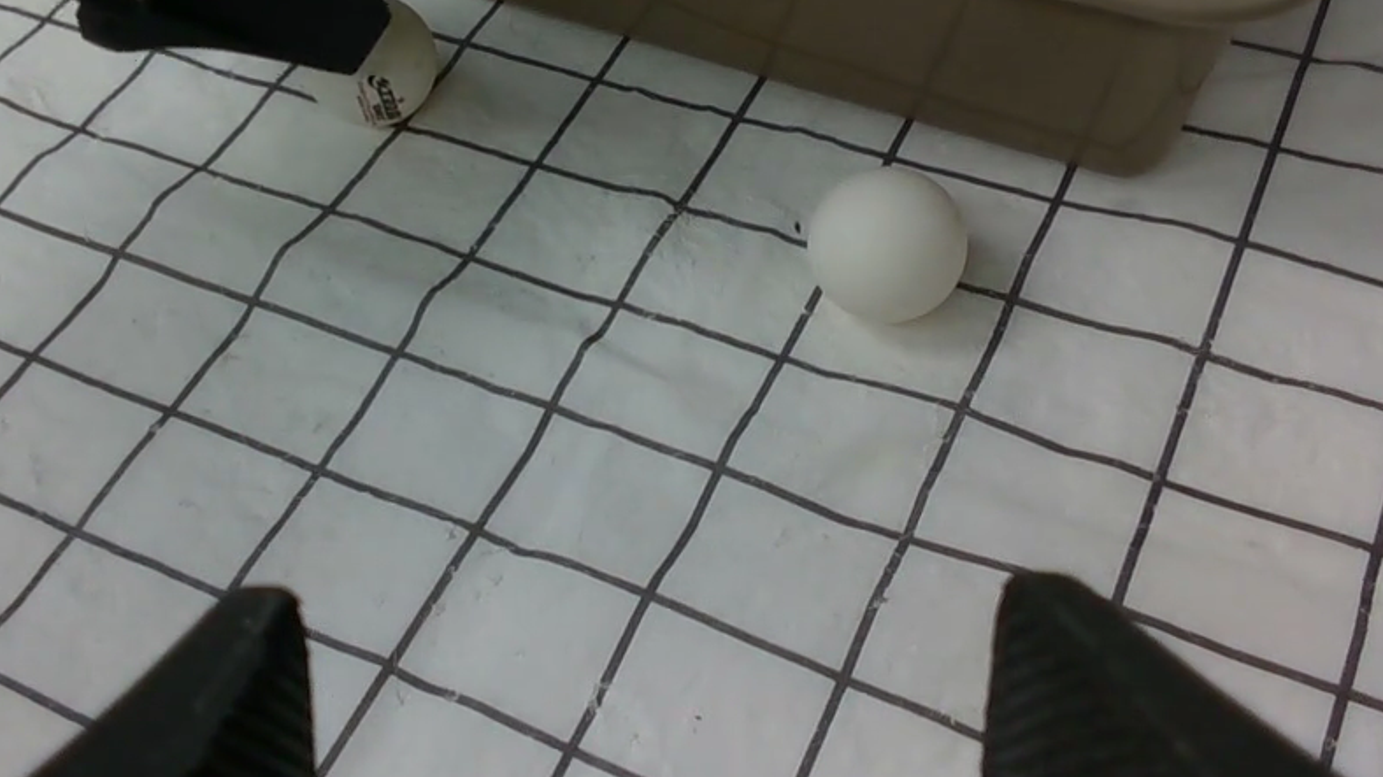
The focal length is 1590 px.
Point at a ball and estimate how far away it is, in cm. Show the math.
Location: (888, 242)
Edge pixels: (817, 281), (960, 210)
Apparent size = √((960 − 817)² + (281 − 210)²) = 160 px
Physical size ≈ 4.0 cm
Depth = focal length × physical size ÷ apparent size = 1590 × 4.0 ÷ 160 = 39.8 cm
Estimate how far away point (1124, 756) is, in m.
0.090
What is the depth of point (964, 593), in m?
0.360
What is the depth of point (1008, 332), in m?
0.408
